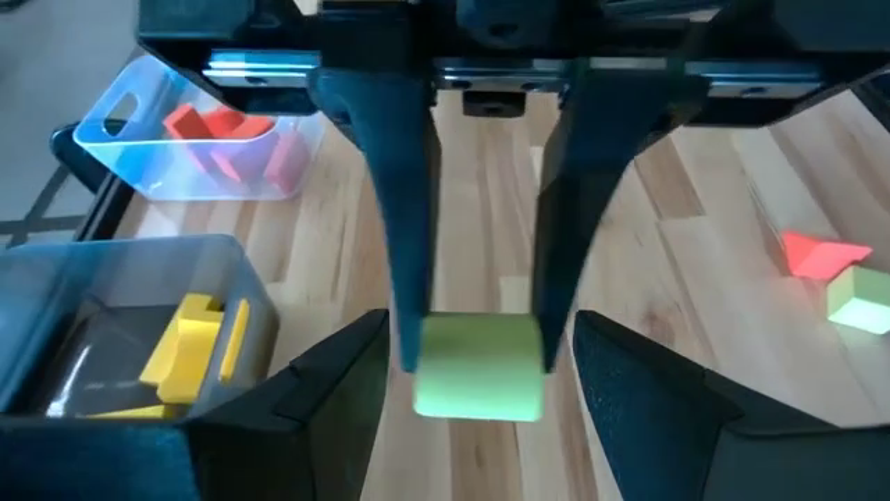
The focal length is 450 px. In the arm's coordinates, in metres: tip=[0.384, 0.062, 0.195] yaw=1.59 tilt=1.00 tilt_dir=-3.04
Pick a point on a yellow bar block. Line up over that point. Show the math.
Yellow bar block: at (239, 326)
Where the gripper would land: (489, 333)
Gap right in the picture ≈ -0.165 m
Gap up in the picture ≈ 0.085 m
Picture right, in the arm's axes = (cos(yaw), sin(yaw)) = (cos(1.59), sin(1.59)) = (-0.019, 1.000)
Picture up, in the arm's axes = (-sin(yaw), cos(yaw)) = (-1.000, -0.019)
Move = gap right × picture right + gap up × picture up = -0.165 × (-0.019, 1.000) + 0.085 × (-1.000, -0.019) = (-0.082, -0.167) m
Target = tip + move = (0.384, 0.062) + (-0.082, -0.167) = (0.302, -0.105) m
Length of the move = √((-0.082)² + (-0.167)²) = 0.186 m
Lined up to begin with (within 0.02 m)? 0.186 ≥ 0.02, so no
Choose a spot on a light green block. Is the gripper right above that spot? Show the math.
Light green block: at (860, 285)
Where the gripper would land: (489, 333)
Gap right in the picture ≈ 0.234 m
Gap up in the picture ≈ 0.107 m
Picture right, in the arm's axes = (cos(yaw), sin(yaw)) = (cos(1.59), sin(1.59)) = (-0.019, 1.000)
Picture up, in the arm's axes = (-sin(yaw), cos(yaw)) = (-1.000, -0.019)
Move = gap right × picture right + gap up × picture up = 0.234 × (-0.019, 1.000) + 0.107 × (-1.000, -0.019) = (-0.111, 0.232) m
Target = tip + move = (0.384, 0.062) + (-0.111, 0.232) = (0.273, 0.294) m
Length of the move = √((-0.111)² + 0.232²) = 0.257 m
Lined up (within 0.02 m)? 0.257 ≥ 0.02, so no
